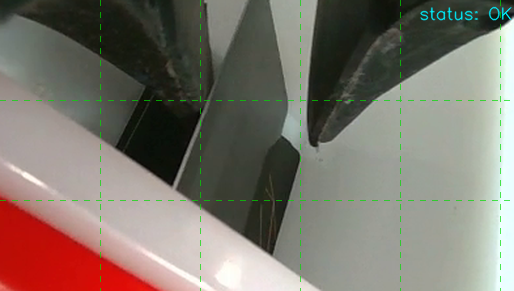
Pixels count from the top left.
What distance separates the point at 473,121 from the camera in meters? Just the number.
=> 0.128
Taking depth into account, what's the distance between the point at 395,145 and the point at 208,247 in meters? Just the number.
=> 0.089
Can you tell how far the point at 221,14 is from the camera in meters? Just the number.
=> 0.181
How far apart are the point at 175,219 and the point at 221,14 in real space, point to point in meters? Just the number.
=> 0.124
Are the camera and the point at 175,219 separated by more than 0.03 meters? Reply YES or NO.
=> YES
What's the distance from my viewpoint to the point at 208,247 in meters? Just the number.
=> 0.068
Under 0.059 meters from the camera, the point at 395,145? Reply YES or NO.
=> NO
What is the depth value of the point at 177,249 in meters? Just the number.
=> 0.066
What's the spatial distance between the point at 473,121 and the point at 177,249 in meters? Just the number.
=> 0.087
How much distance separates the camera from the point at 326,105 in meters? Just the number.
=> 0.126
